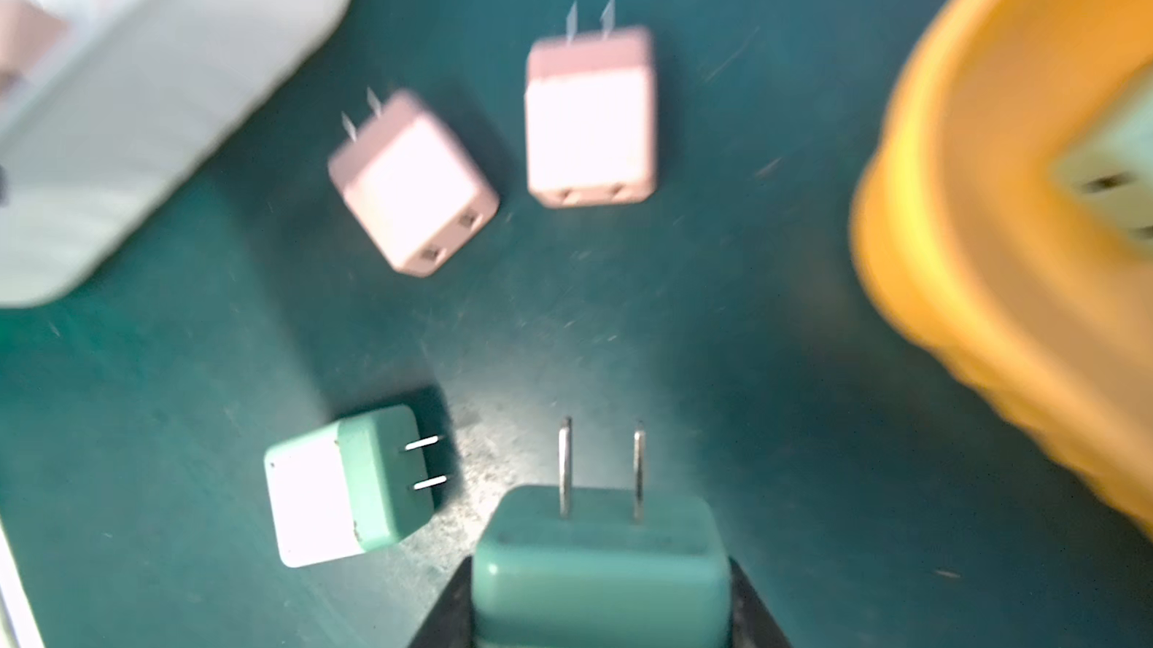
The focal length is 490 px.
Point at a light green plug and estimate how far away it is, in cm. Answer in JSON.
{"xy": [602, 570], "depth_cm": 7.3}
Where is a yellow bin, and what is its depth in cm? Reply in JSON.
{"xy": [1122, 351], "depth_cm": 14.6}
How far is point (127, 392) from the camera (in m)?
0.217
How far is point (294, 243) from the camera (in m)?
0.207
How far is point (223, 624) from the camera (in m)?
0.198
